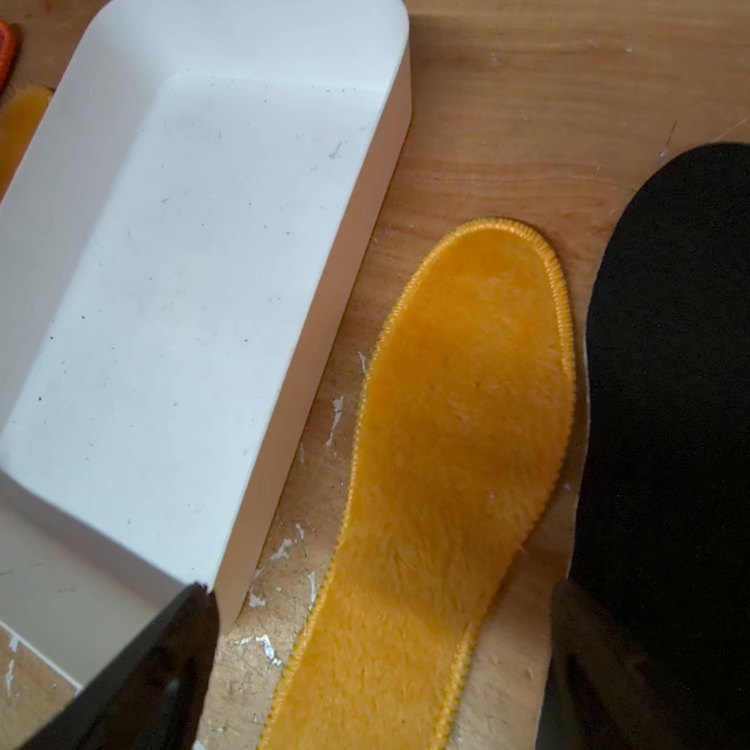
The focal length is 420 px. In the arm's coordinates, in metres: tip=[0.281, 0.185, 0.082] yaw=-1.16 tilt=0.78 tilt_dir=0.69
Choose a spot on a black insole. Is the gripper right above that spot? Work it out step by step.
Black insole: pixel (727, 365)
Where the gripper would land: (429, 563)
Gap right in the picture ≈ 0.104 m
Gap up in the picture ≈ 0.063 m
Picture right, in the arm's axes = (cos(yaw), sin(yaw)) = (cos(-1.16), sin(-1.16)) = (0.399, -0.917)
Picture up, in the arm's axes = (-sin(yaw), cos(yaw)) = (0.917, 0.399)
Move = gap right × picture right + gap up × picture up = 0.104 × (0.399, -0.917) + 0.063 × (0.917, 0.399) = (0.099, -0.070) m
Target = tip + move = (0.281, 0.185) + (0.099, -0.070) = (0.380, 0.115) m
Distance to move = √(0.099² + (-0.070)²) = 0.121 m
Lined up (within 0.02 m)? 0.121 ≥ 0.02, so no
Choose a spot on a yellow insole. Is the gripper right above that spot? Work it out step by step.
Yellow insole: pixel (469, 389)
Where the gripper would land: (429, 563)
Gap right in the picture ≈ 0.018 m
Gap up in the picture ≈ 0.061 m
Picture right, in the arm's axes = (cos(yaw), sin(yaw)) = (cos(-1.16), sin(-1.16)) = (0.399, -0.917)
Picture up, in the arm's axes = (-sin(yaw), cos(yaw)) = (0.917, 0.399)
Move = gap right × picture right + gap up × picture up = 0.018 × (0.399, -0.917) + 0.061 × (0.917, 0.399) = (0.063, 0.008) m
Target = tip + move = (0.281, 0.185) + (0.063, 0.008) = (0.344, 0.193) m
Distance to move = √(0.063² + 0.008²) = 0.064 m
Lined up (within 0.02 m)? 0.064 ≥ 0.02, so no
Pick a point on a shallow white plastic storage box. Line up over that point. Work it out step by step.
Shallow white plastic storage box: pixel (86, 459)
Where the gripper would land: (429, 563)
Gap right in the picture ≈ -0.169 m
Gap up in the picture ≈ 0.035 m
Picture right, in the arm's axes = (cos(yaw), sin(yaw)) = (cos(-1.16), sin(-1.16)) = (0.399, -0.917)
Picture up, in the arm's axes = (-sin(yaw), cos(yaw)) = (0.917, 0.399)
Move = gap right × picture right + gap up × picture up = -0.169 × (0.399, -0.917) + 0.035 × (0.917, 0.399) = (-0.035, 0.169) m
Target = tip + move = (0.281, 0.185) + (-0.035, 0.169) = (0.246, 0.354) m
Distance to move = √((-0.035)² + 0.169²) = 0.173 m
Lined up before the move (within 0.02 m)? 0.173 ≥ 0.02, so no
